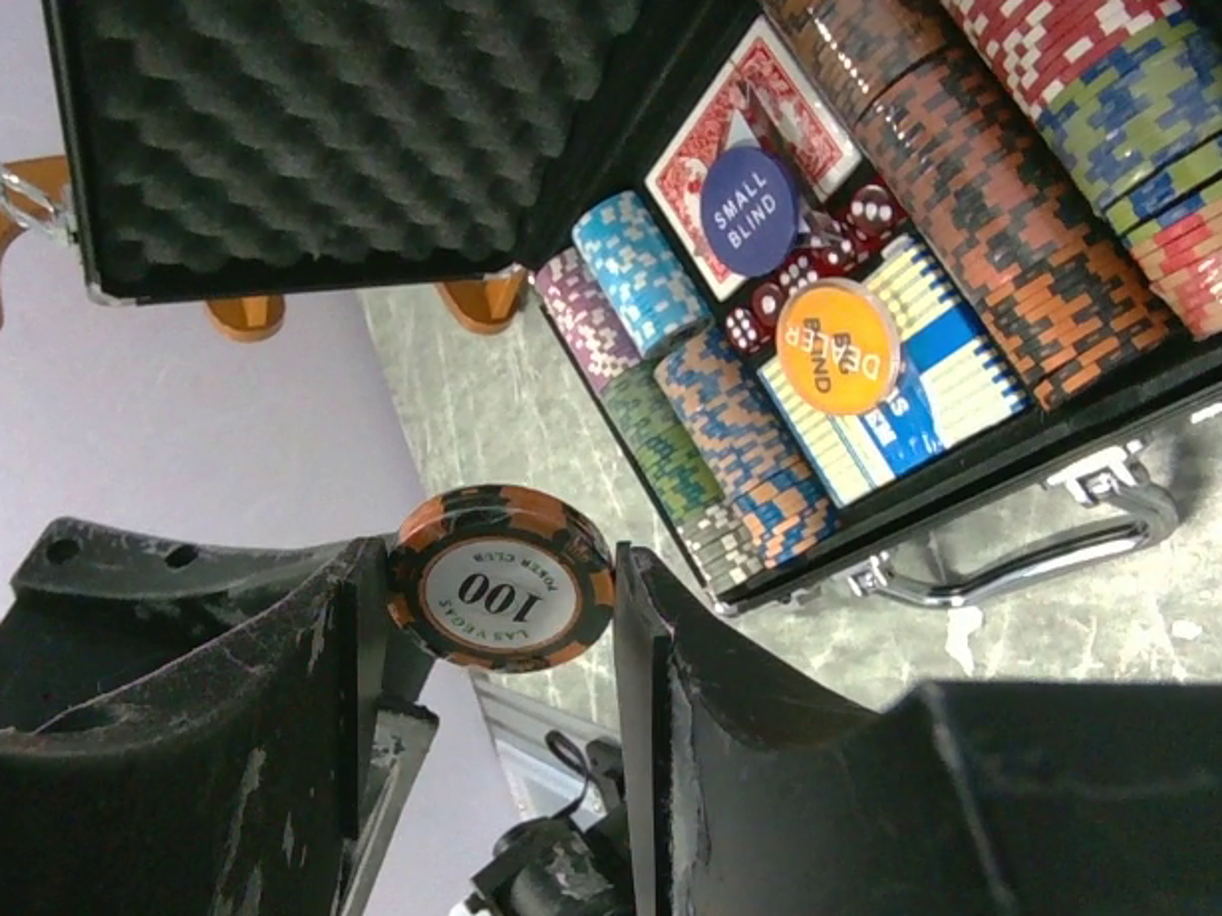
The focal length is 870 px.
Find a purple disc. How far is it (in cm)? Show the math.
Pixel: (752, 207)
Opposite edges: (749, 148), (749, 275)
Size in pixels = 275 − 148 = 127 px
True size ≈ 4.6 cm
Depth = focal length × true size ÷ size in pixels = 870 × 4.6 ÷ 127 = 31.5 cm
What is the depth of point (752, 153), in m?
0.31
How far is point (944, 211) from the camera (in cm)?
24.7
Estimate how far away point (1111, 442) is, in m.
0.24
